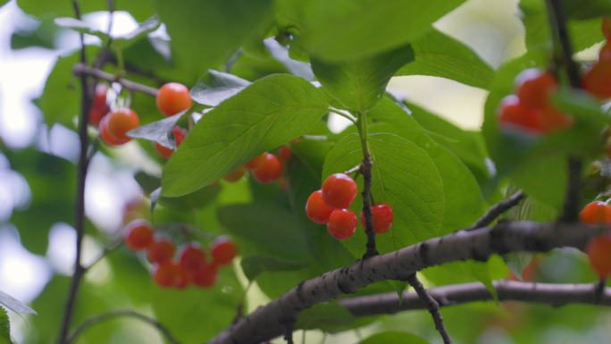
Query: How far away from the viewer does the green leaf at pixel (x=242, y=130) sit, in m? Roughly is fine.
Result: 0.20 m or so.
